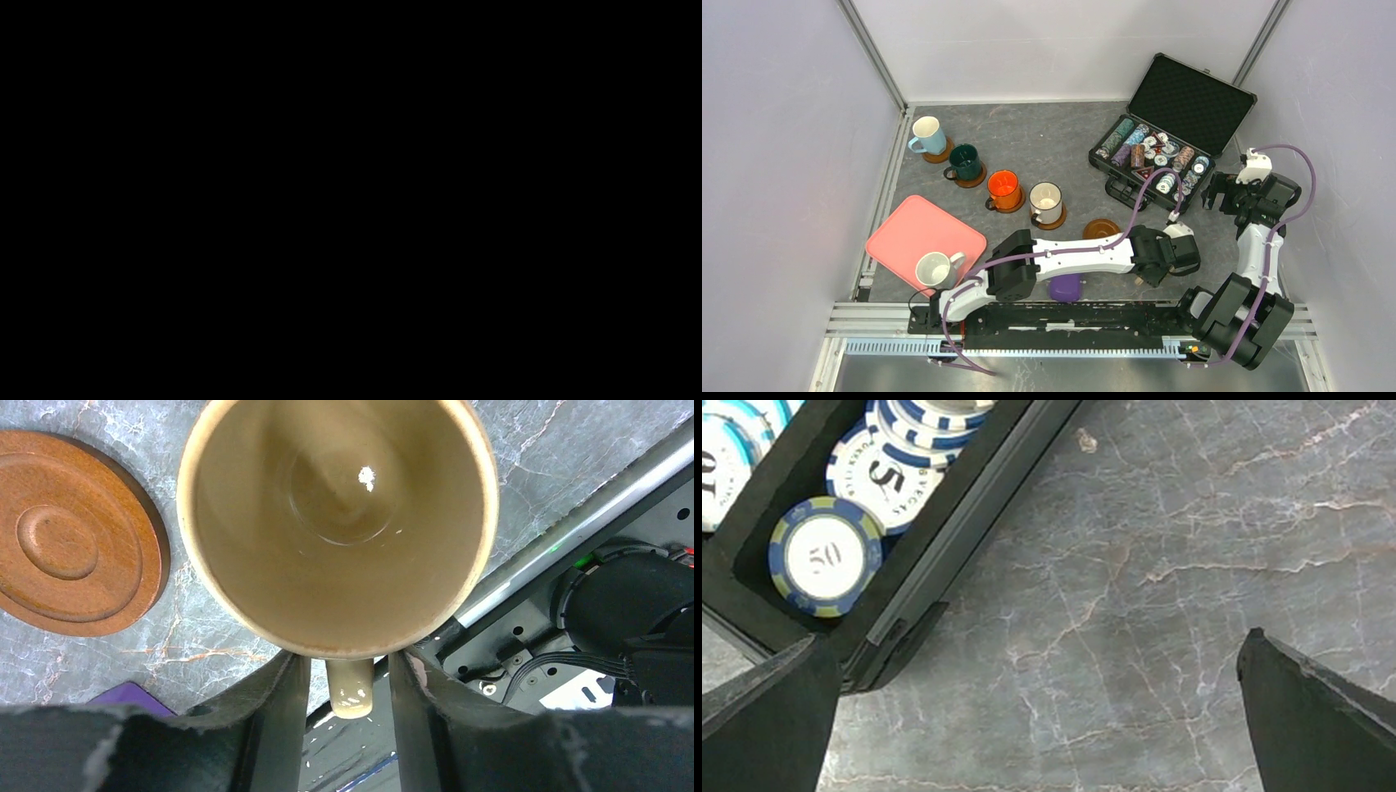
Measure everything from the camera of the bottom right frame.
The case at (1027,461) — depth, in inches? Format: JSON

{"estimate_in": 9.4}

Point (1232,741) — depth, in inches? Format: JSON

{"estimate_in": 10.1}

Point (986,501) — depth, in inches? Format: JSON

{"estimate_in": 8.9}

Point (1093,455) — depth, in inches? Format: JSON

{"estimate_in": 10.6}

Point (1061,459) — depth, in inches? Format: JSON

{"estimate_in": 10.7}

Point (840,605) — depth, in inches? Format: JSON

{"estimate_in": 9.2}

